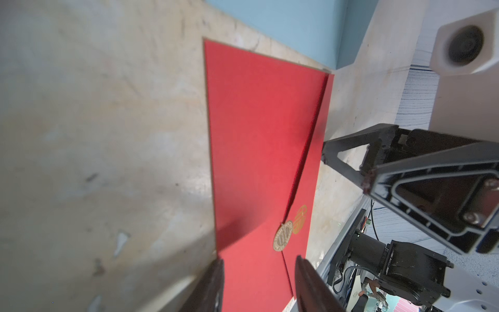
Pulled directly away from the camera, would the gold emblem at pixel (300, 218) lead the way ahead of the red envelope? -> yes
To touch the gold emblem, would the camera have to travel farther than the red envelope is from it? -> yes
